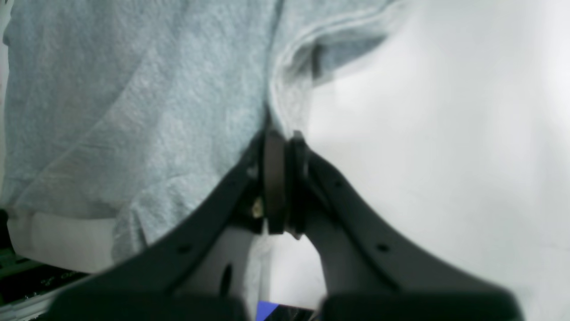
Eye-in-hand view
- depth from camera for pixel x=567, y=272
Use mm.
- 96mm
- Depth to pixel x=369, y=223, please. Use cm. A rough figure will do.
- 7cm
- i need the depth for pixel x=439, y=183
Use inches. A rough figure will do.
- 5in
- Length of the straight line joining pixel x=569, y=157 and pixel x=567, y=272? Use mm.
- 47mm
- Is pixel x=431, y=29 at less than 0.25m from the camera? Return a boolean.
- true
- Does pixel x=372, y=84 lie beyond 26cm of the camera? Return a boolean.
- false
